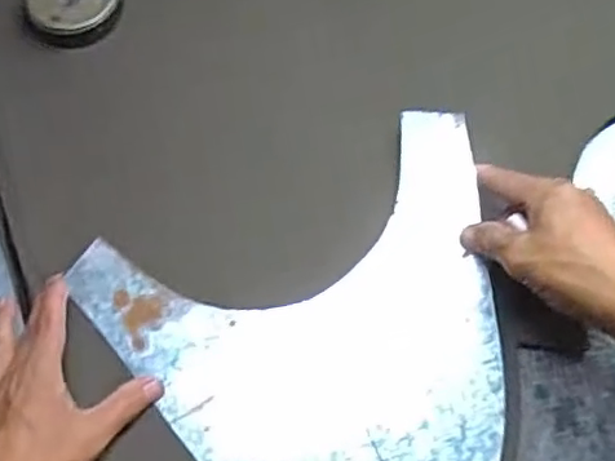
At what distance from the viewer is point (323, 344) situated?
19.48 inches

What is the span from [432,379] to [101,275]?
0.239 meters

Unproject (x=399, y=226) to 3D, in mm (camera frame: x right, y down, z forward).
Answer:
(65, -2, 527)

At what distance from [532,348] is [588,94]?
54.0 cm

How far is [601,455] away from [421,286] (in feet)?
0.507

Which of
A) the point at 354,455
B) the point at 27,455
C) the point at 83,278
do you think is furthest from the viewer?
the point at 83,278

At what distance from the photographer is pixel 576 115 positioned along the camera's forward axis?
3.131 feet

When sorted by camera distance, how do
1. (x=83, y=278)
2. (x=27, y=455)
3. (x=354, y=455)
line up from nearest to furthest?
(x=27, y=455) → (x=354, y=455) → (x=83, y=278)

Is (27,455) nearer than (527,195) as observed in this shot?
Yes

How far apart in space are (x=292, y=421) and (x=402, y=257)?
0.456 ft

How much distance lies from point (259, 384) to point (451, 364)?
0.422 ft

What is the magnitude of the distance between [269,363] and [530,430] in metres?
0.173

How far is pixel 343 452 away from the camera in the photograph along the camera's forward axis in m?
0.461

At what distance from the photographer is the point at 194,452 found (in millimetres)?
459

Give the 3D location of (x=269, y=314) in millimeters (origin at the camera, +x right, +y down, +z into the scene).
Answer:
(-26, 58, 501)

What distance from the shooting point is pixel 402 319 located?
19.82 inches

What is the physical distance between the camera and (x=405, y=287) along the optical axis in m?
0.511

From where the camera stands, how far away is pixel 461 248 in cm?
51.8

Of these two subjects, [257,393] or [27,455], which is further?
[257,393]

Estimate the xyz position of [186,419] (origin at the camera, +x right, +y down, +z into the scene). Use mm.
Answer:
(-80, 124, 470)

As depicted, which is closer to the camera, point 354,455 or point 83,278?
point 354,455

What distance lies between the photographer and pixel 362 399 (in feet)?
1.566

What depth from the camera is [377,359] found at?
1.612 feet
